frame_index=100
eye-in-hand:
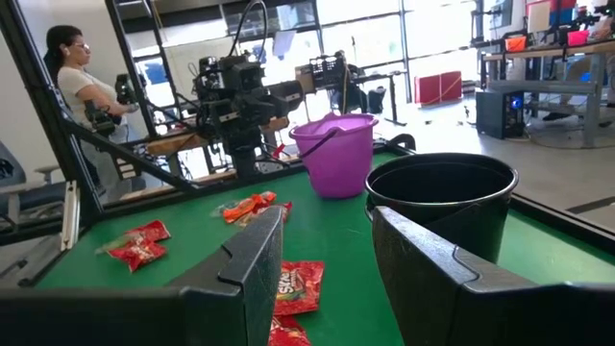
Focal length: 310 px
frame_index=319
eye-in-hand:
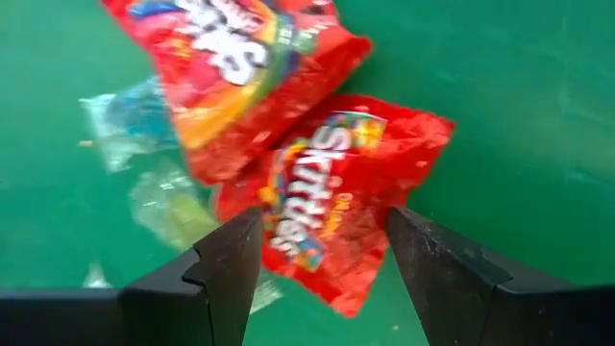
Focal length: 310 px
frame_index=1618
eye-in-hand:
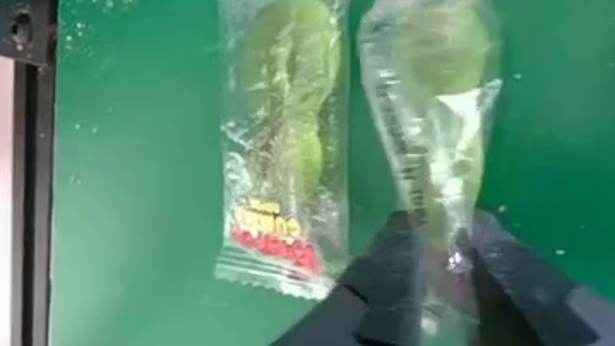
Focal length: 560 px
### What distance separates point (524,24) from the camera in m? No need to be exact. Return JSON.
{"result_m": 0.1}

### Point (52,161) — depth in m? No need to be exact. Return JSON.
{"result_m": 0.2}

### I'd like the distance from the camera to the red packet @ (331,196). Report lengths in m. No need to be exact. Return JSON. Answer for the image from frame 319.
{"result_m": 0.1}

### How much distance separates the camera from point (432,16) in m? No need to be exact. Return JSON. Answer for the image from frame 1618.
{"result_m": 0.1}

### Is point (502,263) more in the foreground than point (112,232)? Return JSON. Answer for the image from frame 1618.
{"result": true}

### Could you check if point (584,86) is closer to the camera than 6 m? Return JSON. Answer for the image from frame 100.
{"result": true}

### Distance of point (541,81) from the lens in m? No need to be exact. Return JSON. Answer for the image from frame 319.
{"result_m": 0.1}

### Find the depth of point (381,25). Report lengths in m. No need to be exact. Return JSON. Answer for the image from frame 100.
{"result_m": 3.9}

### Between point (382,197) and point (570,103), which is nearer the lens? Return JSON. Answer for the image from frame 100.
{"result": "point (382,197)"}

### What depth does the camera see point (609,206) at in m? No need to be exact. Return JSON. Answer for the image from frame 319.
{"result_m": 0.1}

